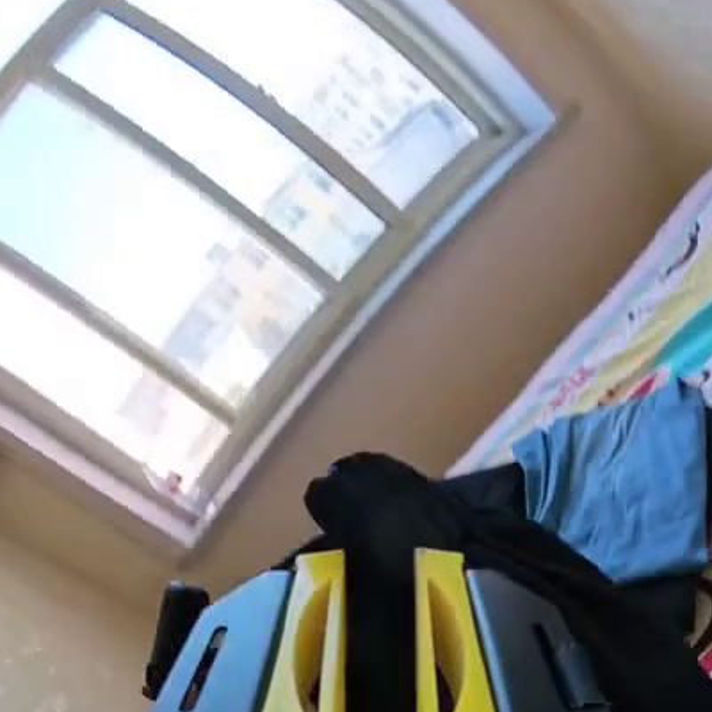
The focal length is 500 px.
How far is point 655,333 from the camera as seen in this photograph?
91.1 centimetres

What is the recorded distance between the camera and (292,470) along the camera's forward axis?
147.3cm

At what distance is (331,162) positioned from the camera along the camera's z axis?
1.64m

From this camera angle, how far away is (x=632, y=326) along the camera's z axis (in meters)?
0.98

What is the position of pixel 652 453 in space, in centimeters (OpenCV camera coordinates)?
(43.5, 11.0, 65.3)

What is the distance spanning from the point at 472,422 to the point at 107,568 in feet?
4.15

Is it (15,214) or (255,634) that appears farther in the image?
(15,214)

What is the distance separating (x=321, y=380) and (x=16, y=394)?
39.06 inches

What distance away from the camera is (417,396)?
151.9cm

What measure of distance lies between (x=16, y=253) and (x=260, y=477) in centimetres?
109.0

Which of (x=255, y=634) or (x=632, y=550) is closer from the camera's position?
(x=255, y=634)

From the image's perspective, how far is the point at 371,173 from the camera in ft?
5.54

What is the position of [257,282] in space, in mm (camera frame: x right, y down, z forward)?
(-309, -245, 1632)

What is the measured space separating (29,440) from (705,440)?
1.64 metres

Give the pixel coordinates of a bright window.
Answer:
(139, 226)

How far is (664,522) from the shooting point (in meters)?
0.55

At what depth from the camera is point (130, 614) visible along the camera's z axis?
54.29 inches

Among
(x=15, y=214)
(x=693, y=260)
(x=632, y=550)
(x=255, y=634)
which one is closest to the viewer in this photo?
(x=255, y=634)
